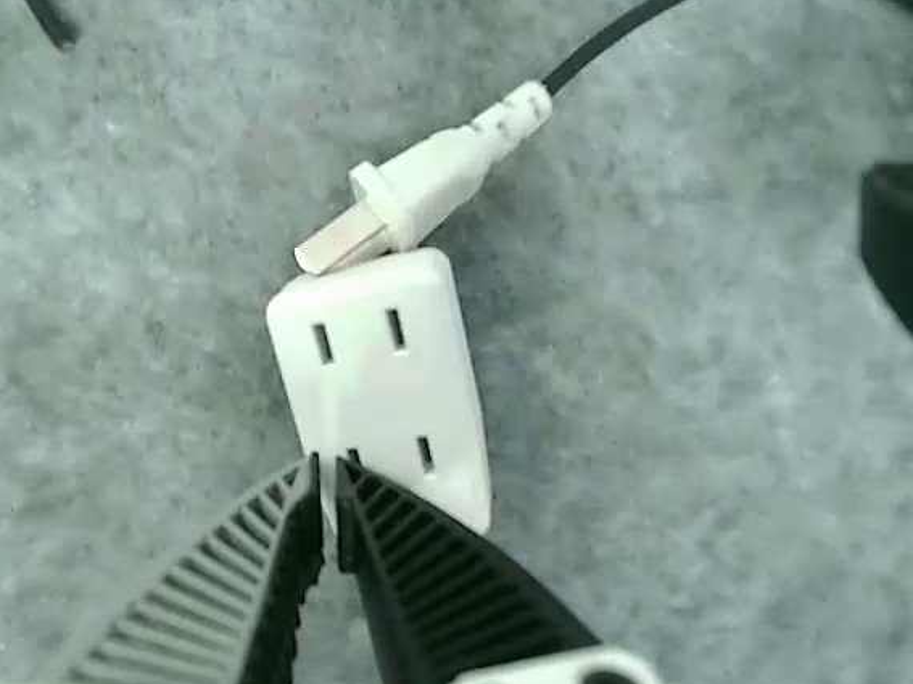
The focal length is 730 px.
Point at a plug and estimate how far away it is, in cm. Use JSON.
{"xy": [406, 195], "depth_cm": 12.0}
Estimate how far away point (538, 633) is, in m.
0.081
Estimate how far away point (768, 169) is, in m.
0.156
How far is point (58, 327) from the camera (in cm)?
13.0
